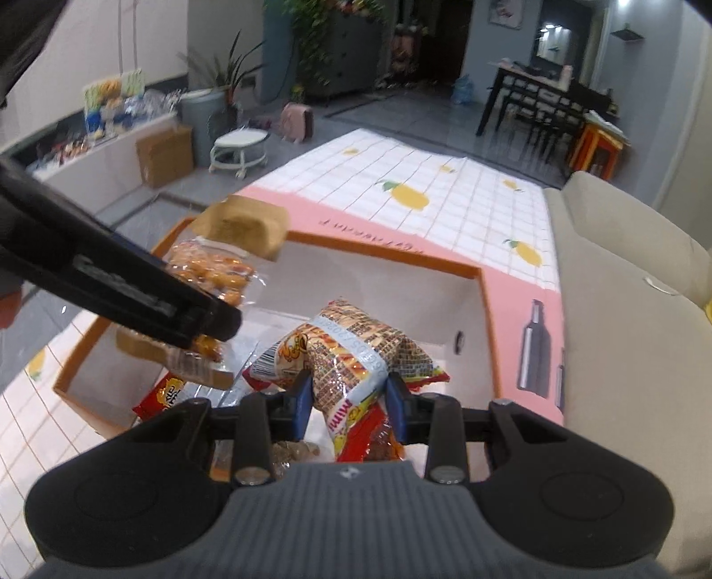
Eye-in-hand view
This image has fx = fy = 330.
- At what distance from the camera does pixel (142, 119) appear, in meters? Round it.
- 1.28 meters
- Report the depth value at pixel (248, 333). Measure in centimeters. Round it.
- 34 centimeters
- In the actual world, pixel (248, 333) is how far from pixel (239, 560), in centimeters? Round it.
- 32 centimeters
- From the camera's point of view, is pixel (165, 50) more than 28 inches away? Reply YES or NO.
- YES
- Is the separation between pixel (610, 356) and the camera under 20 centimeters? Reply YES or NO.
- NO
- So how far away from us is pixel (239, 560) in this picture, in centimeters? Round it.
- 3 centimeters
